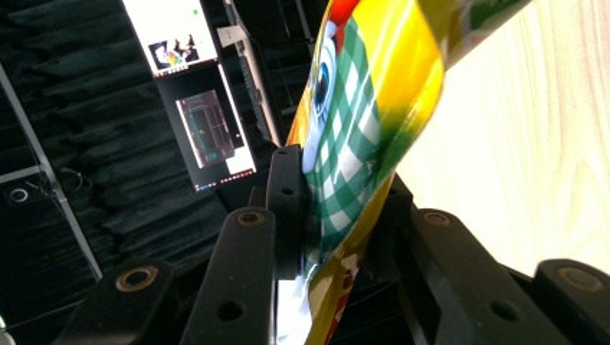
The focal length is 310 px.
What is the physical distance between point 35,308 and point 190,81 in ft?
6.19

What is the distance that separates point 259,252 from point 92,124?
2285 mm

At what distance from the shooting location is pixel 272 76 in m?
1.83

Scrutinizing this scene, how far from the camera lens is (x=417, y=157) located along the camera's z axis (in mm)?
456

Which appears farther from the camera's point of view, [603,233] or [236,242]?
[603,233]

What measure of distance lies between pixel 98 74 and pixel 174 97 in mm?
653

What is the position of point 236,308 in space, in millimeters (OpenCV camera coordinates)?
(-12, 23, 53)

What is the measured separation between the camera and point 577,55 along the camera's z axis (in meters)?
0.21

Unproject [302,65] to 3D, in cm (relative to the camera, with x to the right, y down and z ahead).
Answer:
(-1.2, -63.2, 183.7)

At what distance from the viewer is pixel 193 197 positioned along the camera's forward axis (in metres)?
2.05

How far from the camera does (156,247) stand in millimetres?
2104

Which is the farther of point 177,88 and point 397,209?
point 177,88

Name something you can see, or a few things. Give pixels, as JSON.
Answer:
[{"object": "bag", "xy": [360, 108]}]

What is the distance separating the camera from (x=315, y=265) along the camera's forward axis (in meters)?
0.08

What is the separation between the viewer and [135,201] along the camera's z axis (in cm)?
202.8

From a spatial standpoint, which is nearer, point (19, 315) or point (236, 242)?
point (236, 242)

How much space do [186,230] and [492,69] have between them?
6.927 ft

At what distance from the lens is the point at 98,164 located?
77.30 inches
